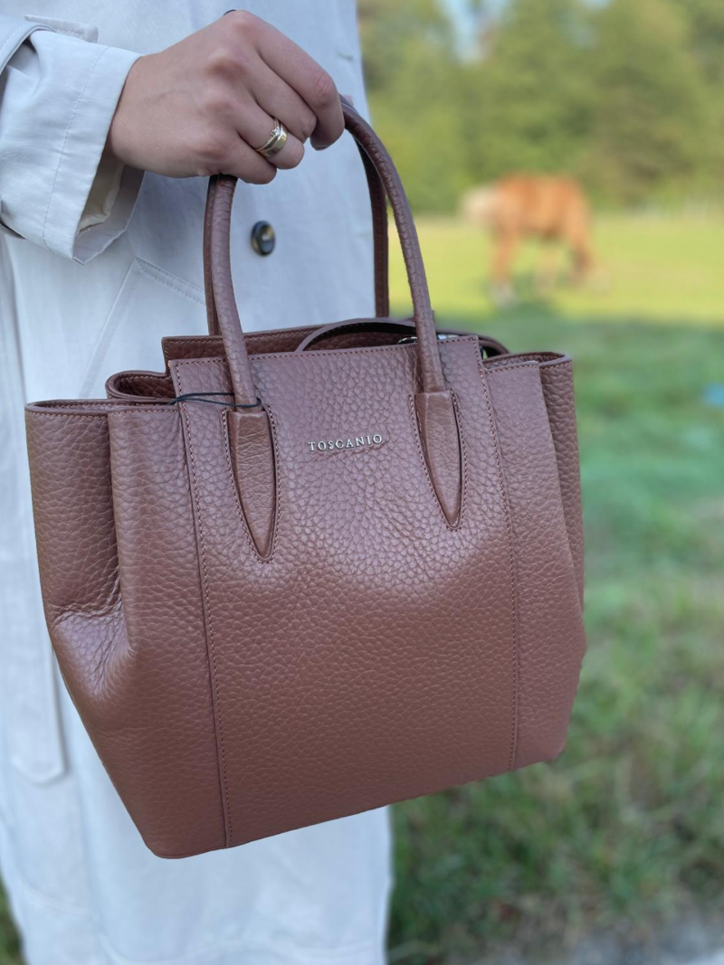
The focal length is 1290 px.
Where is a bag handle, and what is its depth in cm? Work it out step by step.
Location: (407, 243)
Opposite edges: (207, 292), (416, 243)
Size in pixels = √((416 - 207)² + (292 - 243)²) = 215 px
Real size ≈ 11.4 cm
Distance from the camera = focal length · real size / size in pixels = 1290 · 11.4 / 215 = 68.4 cm
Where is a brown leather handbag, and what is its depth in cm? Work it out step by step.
Location: (311, 562)
Opposite edges: (138, 822), (467, 335)
Size in pixels = √((467 - 138)² + (822 - 335)²) = 588 px
Real size ≈ 31.2 cm
Distance from the camera = focal length · real size / size in pixels = 1290 · 31.2 / 588 = 68.4 cm
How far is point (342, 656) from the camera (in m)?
0.68
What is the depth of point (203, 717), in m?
0.67
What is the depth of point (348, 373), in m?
0.69
